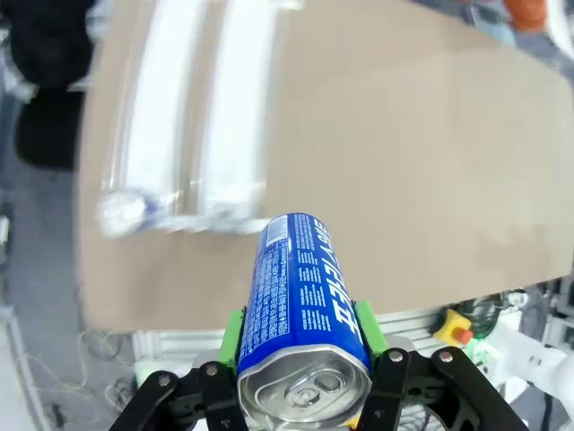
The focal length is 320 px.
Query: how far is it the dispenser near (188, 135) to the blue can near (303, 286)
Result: 37.4 cm
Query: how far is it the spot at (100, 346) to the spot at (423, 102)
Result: 155.1 cm
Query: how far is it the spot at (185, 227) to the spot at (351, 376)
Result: 38.5 cm
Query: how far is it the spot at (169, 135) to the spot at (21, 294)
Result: 139.7 cm
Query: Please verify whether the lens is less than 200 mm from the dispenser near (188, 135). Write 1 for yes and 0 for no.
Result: 0
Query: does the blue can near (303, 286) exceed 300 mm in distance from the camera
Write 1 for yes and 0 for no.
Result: 0
